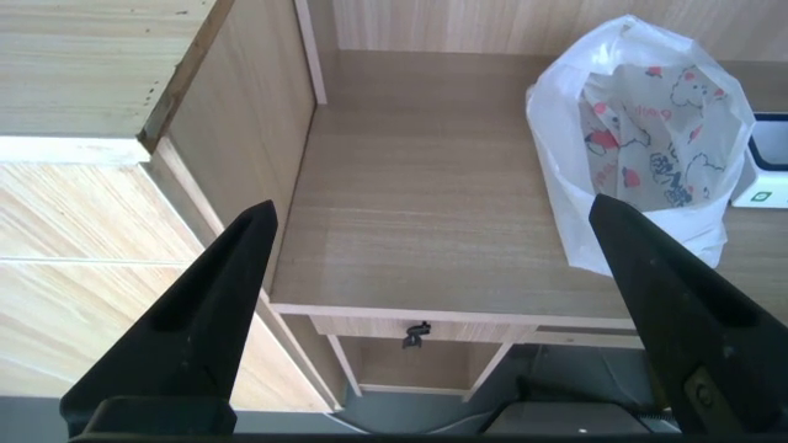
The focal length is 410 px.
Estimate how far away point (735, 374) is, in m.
0.074
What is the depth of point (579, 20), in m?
0.616
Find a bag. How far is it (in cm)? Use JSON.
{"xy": [642, 121], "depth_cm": 56.0}
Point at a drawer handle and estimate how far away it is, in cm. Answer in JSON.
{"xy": [416, 331], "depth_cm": 46.6}
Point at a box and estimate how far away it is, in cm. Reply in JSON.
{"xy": [761, 188], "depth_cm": 47.6}
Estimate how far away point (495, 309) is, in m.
0.429
